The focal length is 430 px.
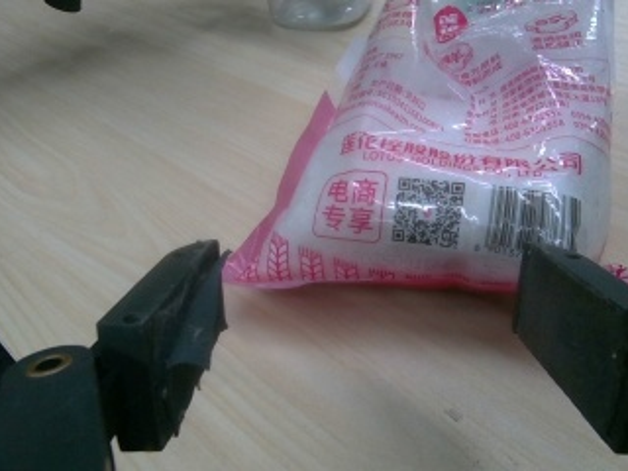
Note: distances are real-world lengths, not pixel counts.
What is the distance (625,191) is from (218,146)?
203mm

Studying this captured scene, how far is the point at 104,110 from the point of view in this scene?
0.909ft

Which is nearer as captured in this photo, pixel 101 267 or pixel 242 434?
pixel 242 434

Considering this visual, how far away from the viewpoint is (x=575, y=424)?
131 mm

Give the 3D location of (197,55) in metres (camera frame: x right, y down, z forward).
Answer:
(-0.084, -0.129, 0.309)

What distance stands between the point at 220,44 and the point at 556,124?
0.252 m

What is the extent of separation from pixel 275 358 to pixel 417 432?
5.5cm

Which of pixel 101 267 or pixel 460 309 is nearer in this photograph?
pixel 460 309

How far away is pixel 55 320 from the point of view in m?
0.180

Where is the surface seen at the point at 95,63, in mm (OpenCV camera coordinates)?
(-162, -127, 320)

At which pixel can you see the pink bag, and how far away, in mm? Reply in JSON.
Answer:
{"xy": [464, 148], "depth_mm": 150}

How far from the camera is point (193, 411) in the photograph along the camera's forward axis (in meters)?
0.150

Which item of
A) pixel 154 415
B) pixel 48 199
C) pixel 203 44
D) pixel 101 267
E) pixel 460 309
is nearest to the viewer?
pixel 154 415

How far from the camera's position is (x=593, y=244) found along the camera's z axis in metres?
0.134

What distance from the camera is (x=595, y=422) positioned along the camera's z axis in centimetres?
7.3

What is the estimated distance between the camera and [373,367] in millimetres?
151

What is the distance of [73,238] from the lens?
0.685 feet

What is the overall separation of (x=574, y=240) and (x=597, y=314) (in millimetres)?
63
